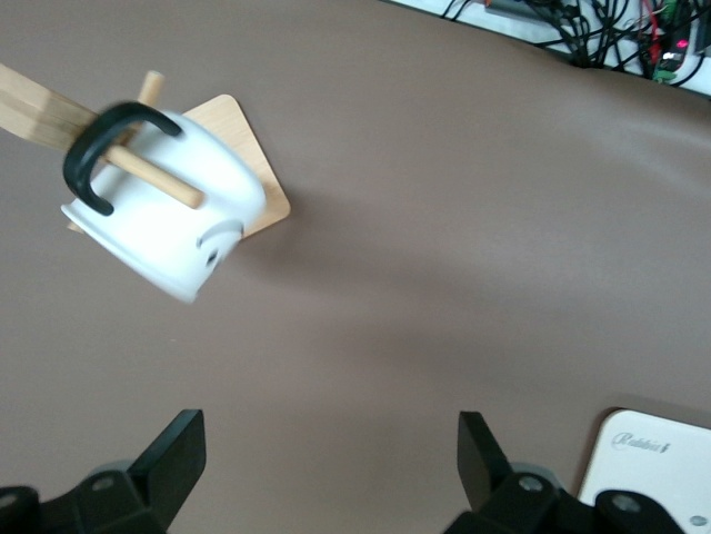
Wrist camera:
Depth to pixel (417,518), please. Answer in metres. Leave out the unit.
0.594
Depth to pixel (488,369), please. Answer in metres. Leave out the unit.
0.583
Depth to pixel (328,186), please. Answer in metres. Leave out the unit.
0.539
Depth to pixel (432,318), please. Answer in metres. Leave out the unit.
0.569
